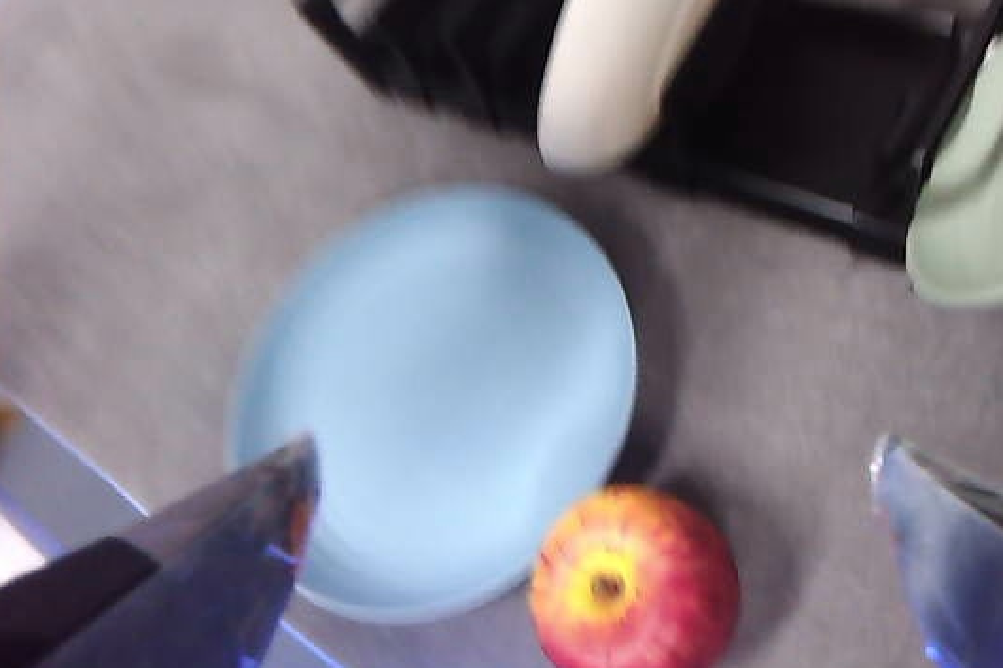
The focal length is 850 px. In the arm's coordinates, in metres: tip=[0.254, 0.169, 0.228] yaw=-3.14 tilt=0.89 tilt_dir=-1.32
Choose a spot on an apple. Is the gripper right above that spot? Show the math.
Apple: pixel (634, 589)
Spot straight below the gripper: (764, 629)
Gap right in the picture ≈ -0.038 m
Gap up in the picture ≈ 0.007 m
Picture right, in the arm's axes = (cos(yaw), sin(yaw)) = (cos(-3.14), sin(-3.14)) = (-1.000, -0.002)
Picture up, in the arm's axes = (-sin(yaw), cos(yaw)) = (0.002, -1.000)
Move = gap right × picture right + gap up × picture up = -0.038 × (-1.000, -0.002) + 0.007 × (0.002, -1.000) = (0.038, -0.007) m
Goal = tip + move = (0.254, 0.169) + (0.038, -0.007) = (0.292, 0.162) m
Distance to move = √(0.038² + (-0.007)²) = 0.039 m
Lined up (within 0.02 m)? 0.039 ≥ 0.02, so no
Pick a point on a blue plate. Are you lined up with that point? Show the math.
Blue plate: pixel (438, 394)
Spot straight below the gripper: (764, 629)
Gap right in the picture ≈ -0.145 m
Gap up in the picture ≈ 0.106 m
Picture right, in the arm's axes = (cos(yaw), sin(yaw)) = (cos(-3.14), sin(-3.14)) = (-1.000, -0.002)
Picture up, in the arm's axes = (-sin(yaw), cos(yaw)) = (0.002, -1.000)
Move = gap right × picture right + gap up × picture up = -0.145 × (-1.000, -0.002) + 0.106 × (0.002, -1.000) = (0.145, -0.106) m
Goal = tip + move = (0.254, 0.169) + (0.145, -0.106) = (0.399, 0.063) m
Distance to move = √(0.145² + (-0.106)²) = 0.180 m
Lined up (within 0.02 m)? 0.180 ≥ 0.02, so no
